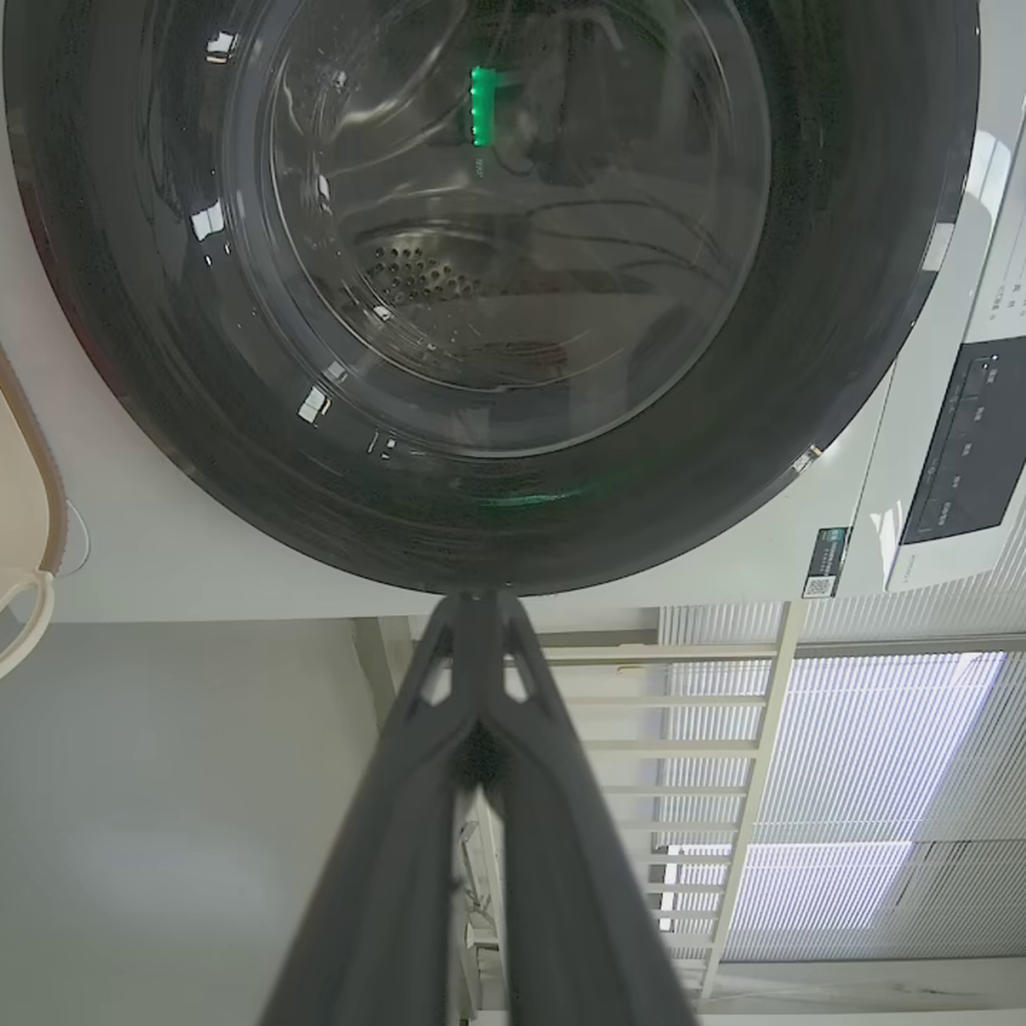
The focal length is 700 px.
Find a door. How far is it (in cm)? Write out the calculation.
Pixel: (134, 354)
Endpoints: (60, 297), (921, 297)
Apparent span = 921 - 60 = 861 px
Physical span ≈ 45.9 cm
Distance = focal length * physical span / apparent span = 700 * 45.9 / 861 = 37.3 cm
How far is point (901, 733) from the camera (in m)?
1.888
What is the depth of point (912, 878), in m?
2.228
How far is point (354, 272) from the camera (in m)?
0.441
